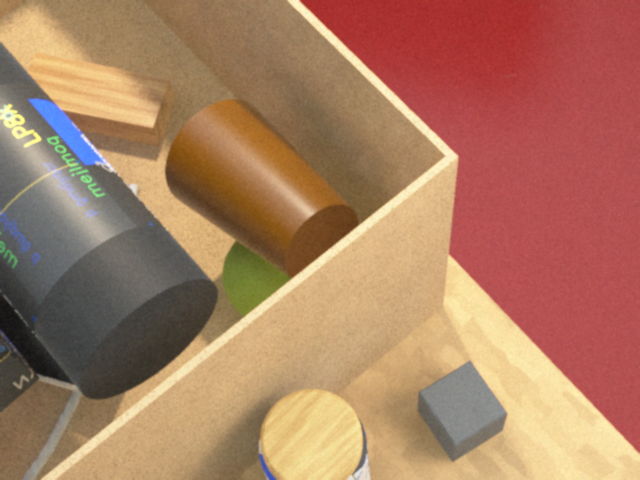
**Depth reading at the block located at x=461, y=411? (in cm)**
79.3

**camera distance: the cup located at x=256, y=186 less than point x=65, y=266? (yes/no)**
no

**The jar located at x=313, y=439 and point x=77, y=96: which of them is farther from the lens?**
point x=77, y=96

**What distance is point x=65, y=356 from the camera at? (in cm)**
63.8

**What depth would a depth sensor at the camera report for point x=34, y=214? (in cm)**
64.5

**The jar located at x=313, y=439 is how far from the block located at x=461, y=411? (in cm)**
12.3

